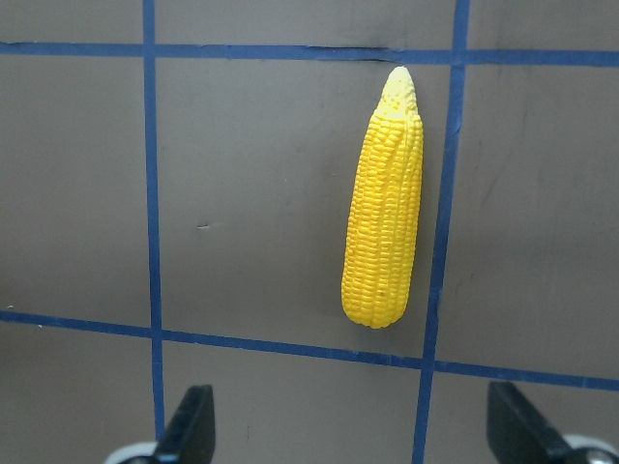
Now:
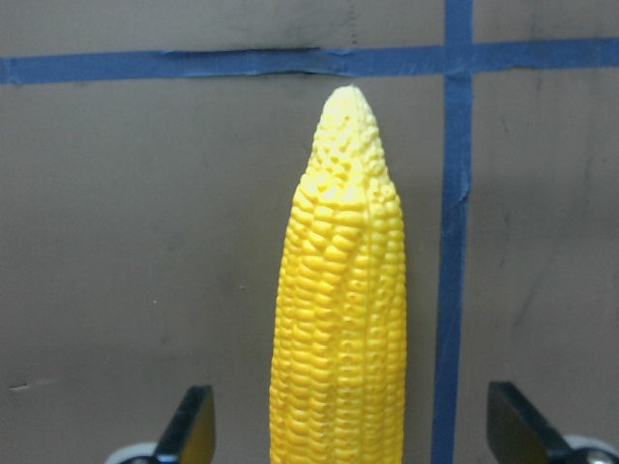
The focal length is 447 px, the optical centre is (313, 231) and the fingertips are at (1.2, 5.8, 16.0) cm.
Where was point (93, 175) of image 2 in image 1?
[262, 108]
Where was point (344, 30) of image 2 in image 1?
[401, 39]
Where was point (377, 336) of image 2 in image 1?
[406, 186]
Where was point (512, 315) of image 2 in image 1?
[480, 197]
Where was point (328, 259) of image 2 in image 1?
[385, 145]
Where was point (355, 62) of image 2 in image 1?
[405, 56]
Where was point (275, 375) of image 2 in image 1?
[352, 208]
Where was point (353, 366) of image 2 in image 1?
[393, 198]
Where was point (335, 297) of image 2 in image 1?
[387, 163]
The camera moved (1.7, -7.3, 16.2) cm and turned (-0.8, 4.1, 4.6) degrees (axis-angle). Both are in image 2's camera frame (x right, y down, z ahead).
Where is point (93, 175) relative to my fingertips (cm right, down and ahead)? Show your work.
Match in image 1: (262, 108)
Lens distortion: small
With the camera's turn undone = (262, 108) rotated by (0.8, -4.1, -4.6) degrees = (219, 106)
Parallax in x = 219 - 93 = 126 px
Pixels from centre = 219 - 313 = -94 px
Depth = (focal length · move right - pixels from centre · move ahead) / parallax = (447 · 1.7 - (-94) · 16.2) / 126 = (759.9 - (-1522.8)) / 126 = 2282.7 / 126 = 18.1 cm
Right of the camera = (x - centre x) · depth / focal length = (93 - 313) · 18.1 / 447 = -8.9 cm
Down from the camera = (y - centre y) · depth / focal length = (175 - 231) · 18.1 / 447 = -2.3 cm
Offset = (right, down, depth) - fingertips = (-8.9, -2.3, 18.1) - (1.2, 5.8, 16.0) = (-10.1, -8.1, 2.1) cm
Is that point where the fingertips would close? no
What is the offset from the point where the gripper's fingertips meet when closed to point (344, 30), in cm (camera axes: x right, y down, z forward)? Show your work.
Match in image 1: (401, 39)
Lens distortion: small
With the camera's turn undone = (401, 39) rotated by (0.8, -4.1, -4.6) degrees = (353, 28)
Parallax in x = 353 - 344 = 9 px, too small to triangulate
Depth ≈ 16.5 cm
Right of the camera = (x - centre x) · depth / focal length = (344 - 313) · 16.5 / 447 = 1.1 cm
Down from the camera = (y - centre y) · depth / focal length = (30 - 231) · 16.5 / 447 = -7.4 cm
Offset = (right, down, depth) - fingertips = (1.1, -7.4, 16.5) - (1.2, 5.8, 16.0) = (-0.1, -13.2, 0.5) cm
Is that point where the fingertips would close? no
